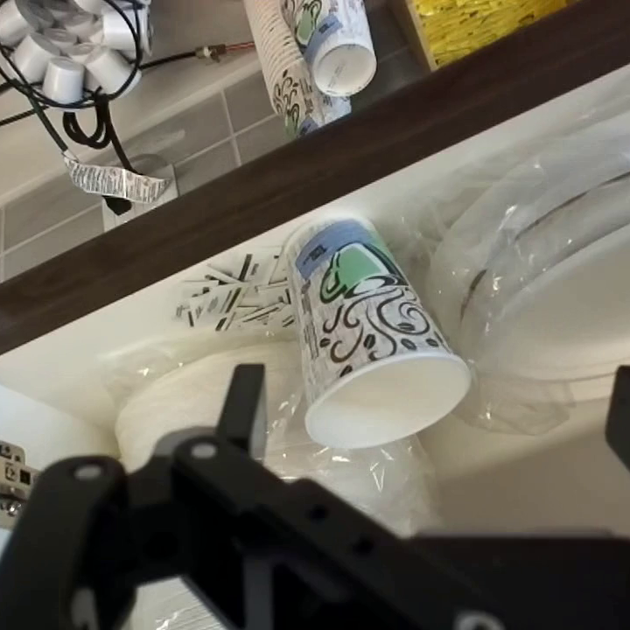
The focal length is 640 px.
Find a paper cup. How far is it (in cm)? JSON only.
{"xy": [386, 377], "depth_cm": 32.1}
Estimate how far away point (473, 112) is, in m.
0.35
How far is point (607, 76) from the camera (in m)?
0.33
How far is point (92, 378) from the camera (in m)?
0.45
